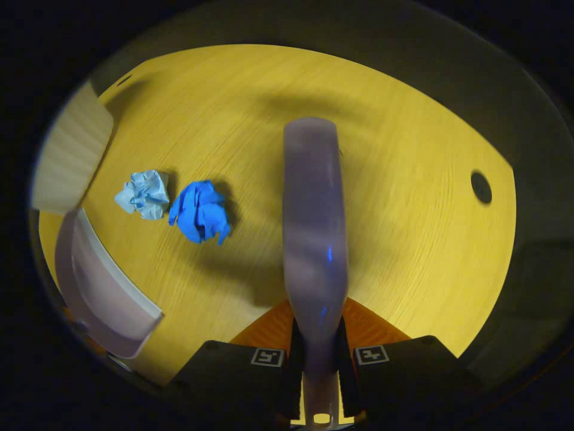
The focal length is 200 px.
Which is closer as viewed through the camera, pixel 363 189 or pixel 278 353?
pixel 278 353

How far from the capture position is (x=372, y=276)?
144mm

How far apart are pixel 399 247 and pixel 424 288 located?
62mm

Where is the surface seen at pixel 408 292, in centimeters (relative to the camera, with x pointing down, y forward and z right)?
(8.3, 13.9, 11.2)

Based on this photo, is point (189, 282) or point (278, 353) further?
point (189, 282)

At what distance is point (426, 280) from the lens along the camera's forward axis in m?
0.14

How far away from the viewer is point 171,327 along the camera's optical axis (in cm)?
14.5

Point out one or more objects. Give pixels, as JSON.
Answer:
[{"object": "broom", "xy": [314, 227]}]

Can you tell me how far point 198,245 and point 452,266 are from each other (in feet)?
0.84

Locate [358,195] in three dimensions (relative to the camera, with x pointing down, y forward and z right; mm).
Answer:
(-19, 151, 59)

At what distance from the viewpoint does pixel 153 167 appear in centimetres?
15.8

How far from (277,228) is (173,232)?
0.10 metres

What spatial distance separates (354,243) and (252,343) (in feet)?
0.38

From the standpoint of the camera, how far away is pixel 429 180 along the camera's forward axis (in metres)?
0.15

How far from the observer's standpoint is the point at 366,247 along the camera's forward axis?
14.8 cm

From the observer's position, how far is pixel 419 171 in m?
0.15

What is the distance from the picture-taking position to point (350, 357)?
0.06 m
